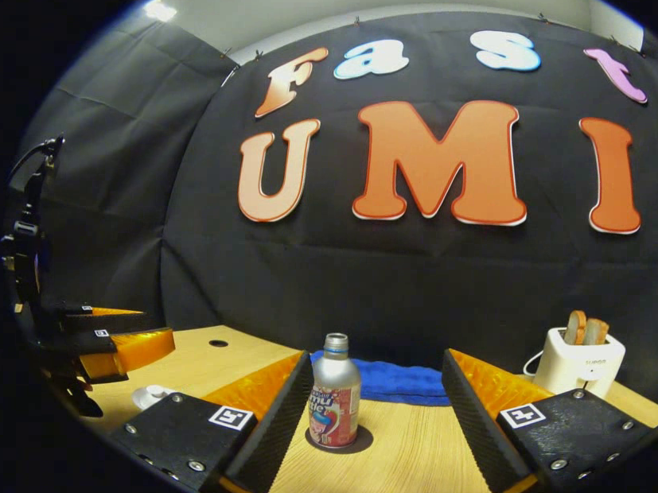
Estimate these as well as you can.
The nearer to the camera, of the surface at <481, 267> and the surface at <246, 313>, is the surface at <481, 267>.
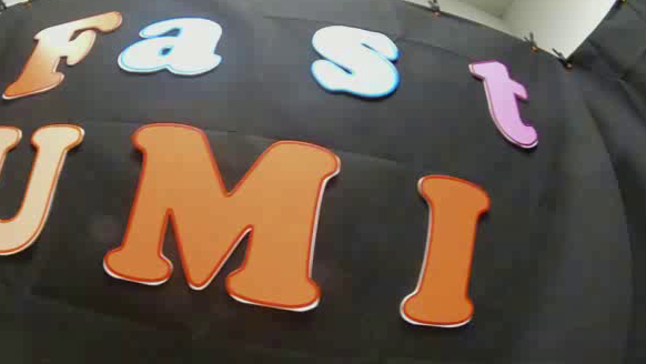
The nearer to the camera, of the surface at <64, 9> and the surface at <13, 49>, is the surface at <13, 49>.
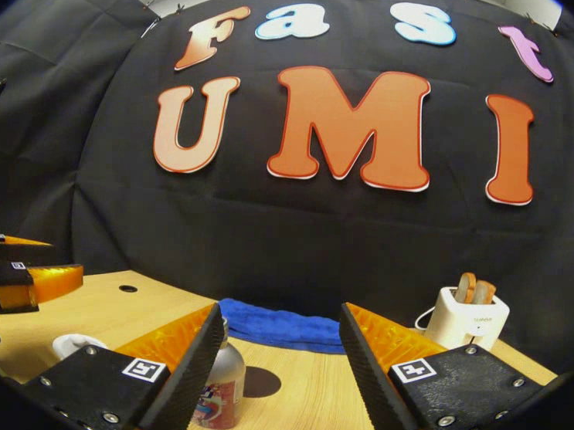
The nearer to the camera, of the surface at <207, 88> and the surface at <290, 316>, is the surface at <290, 316>.
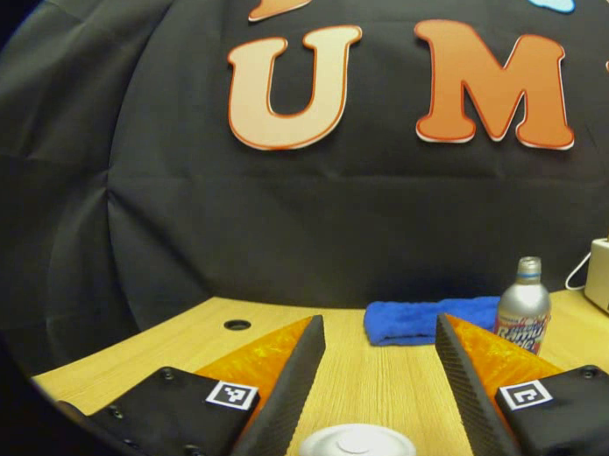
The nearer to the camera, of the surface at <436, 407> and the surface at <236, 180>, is the surface at <436, 407>.
